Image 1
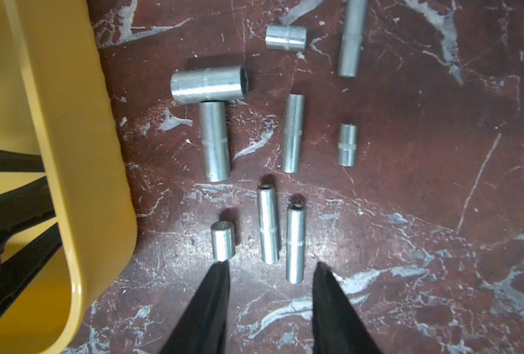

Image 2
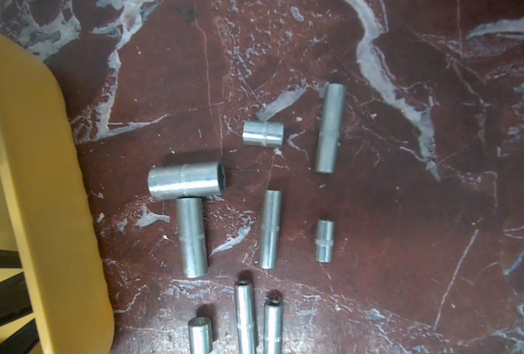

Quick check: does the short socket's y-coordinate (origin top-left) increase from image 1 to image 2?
yes
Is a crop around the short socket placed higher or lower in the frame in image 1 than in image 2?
higher
